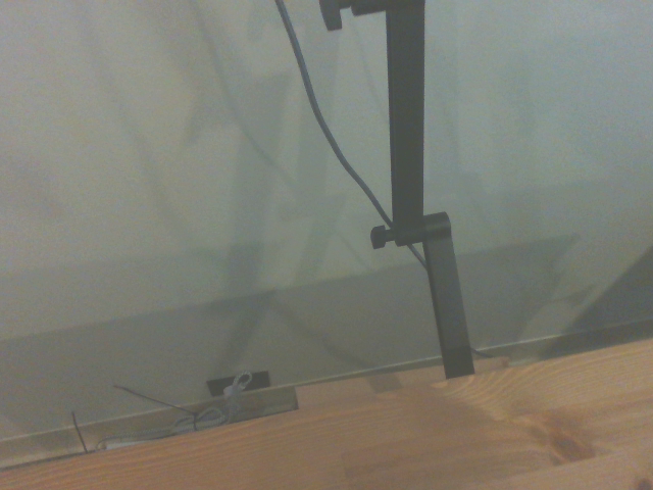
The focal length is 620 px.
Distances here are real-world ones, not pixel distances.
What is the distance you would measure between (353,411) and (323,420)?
2.5cm

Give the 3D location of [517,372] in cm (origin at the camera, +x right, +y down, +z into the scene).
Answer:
(16.4, 10.1, 52.5)

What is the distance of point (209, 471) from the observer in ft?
1.570

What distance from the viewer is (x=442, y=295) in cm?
59.7

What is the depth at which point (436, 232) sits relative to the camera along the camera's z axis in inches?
23.19

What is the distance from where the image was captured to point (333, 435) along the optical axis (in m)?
0.492

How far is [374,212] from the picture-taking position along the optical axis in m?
0.870

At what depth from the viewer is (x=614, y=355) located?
0.534 meters

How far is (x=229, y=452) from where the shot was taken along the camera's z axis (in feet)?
1.597

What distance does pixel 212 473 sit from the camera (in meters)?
0.478

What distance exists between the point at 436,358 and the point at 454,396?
29.26 inches

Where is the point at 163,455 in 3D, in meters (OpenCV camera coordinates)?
(-0.125, 0.160, 0.488)

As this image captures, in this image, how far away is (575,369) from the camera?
1.726 feet

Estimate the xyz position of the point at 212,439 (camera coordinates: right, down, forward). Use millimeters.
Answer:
(-88, 149, 494)
